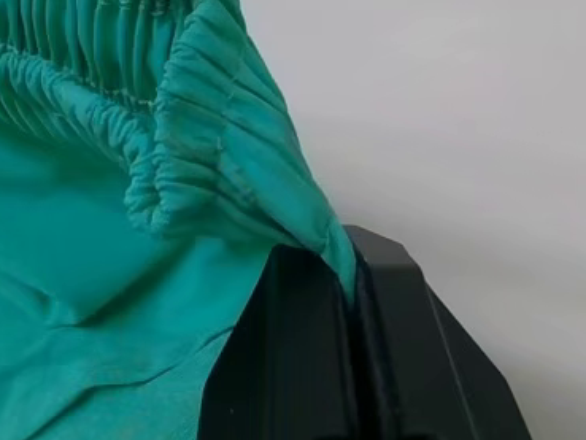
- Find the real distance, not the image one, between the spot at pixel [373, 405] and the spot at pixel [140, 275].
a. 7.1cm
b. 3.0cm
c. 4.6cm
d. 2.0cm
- a.
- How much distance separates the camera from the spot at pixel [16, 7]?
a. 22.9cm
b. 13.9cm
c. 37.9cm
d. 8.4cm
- d.
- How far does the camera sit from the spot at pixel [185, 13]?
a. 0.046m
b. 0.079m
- b.
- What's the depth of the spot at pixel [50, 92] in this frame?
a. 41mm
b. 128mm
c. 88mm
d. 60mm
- c.
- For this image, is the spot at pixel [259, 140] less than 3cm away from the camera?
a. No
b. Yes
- a.
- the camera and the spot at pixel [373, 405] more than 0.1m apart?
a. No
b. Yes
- a.
